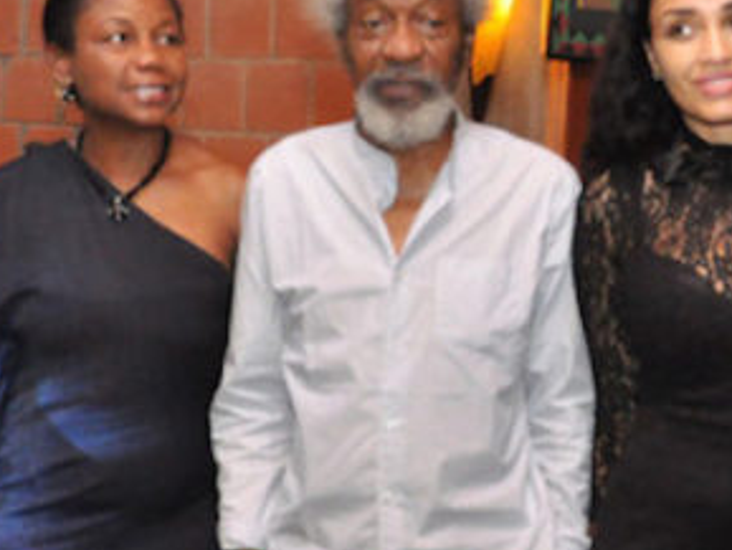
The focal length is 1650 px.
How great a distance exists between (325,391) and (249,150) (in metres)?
2.37

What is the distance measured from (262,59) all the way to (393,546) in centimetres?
249

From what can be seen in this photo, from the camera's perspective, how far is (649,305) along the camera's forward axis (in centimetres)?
185

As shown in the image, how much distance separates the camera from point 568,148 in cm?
399

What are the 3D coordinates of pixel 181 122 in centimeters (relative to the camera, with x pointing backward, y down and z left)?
(-436, -39, 48)

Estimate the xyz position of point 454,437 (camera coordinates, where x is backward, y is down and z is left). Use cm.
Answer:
(-189, 19, -10)

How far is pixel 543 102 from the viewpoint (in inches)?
157

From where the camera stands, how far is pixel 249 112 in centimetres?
425

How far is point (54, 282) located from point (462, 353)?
556 millimetres

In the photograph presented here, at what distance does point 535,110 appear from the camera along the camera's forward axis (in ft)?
13.1

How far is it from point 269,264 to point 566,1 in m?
2.07

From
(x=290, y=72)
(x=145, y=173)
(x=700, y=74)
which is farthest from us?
(x=290, y=72)

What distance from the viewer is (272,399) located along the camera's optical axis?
6.64 feet

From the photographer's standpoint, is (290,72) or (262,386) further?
(290,72)

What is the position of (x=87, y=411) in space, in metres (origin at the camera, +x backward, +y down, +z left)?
(-2.11, 0.17, 0.35)

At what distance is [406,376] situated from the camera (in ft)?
6.20

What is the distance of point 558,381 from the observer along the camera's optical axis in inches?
77.0

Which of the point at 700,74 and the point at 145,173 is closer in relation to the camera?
the point at 700,74

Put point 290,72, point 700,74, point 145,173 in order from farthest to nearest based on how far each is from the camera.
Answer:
point 290,72, point 145,173, point 700,74

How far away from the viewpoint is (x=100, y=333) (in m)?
2.10

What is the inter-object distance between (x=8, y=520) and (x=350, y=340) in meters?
0.57

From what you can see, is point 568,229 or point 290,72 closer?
point 568,229

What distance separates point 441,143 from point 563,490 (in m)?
0.44
